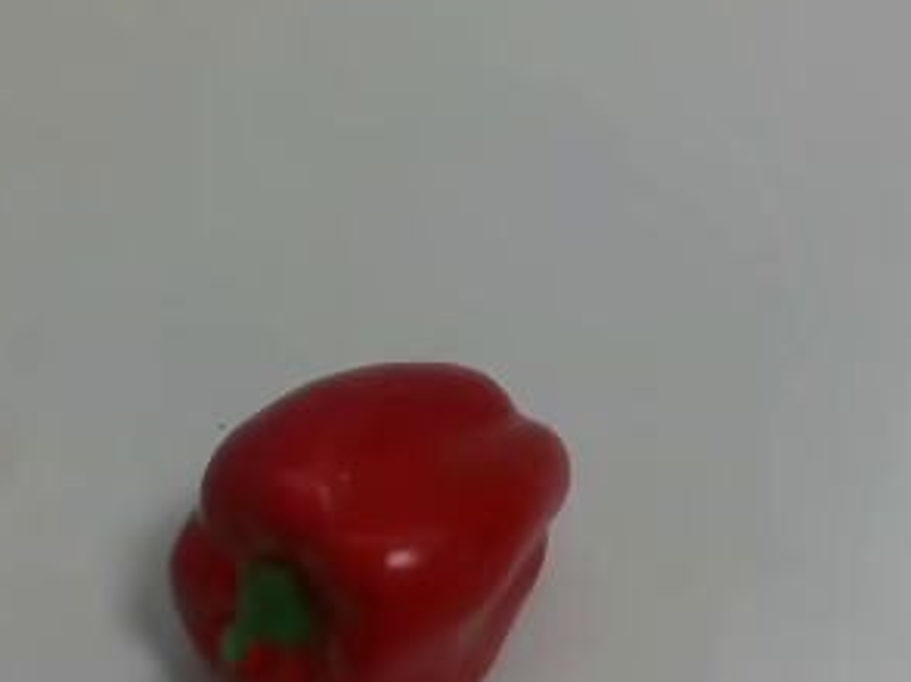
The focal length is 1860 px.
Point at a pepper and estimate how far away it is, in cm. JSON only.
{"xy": [360, 544], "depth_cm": 37.3}
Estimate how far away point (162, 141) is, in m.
0.561
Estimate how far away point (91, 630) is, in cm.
44.3
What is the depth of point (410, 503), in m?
0.385
